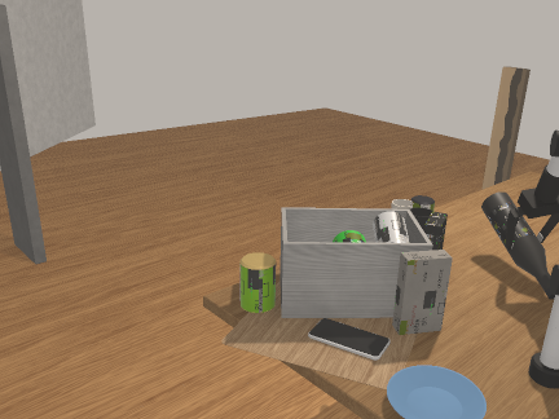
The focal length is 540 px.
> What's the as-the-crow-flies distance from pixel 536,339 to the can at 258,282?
0.577 meters
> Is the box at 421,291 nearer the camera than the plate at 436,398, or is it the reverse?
the plate
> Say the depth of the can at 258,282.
1.097 meters
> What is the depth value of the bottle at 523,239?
1.229 meters
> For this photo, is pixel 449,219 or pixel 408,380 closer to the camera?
pixel 408,380
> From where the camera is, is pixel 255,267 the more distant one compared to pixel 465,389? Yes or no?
yes
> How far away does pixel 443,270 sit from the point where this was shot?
1.017 meters
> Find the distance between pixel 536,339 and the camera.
1.042 meters
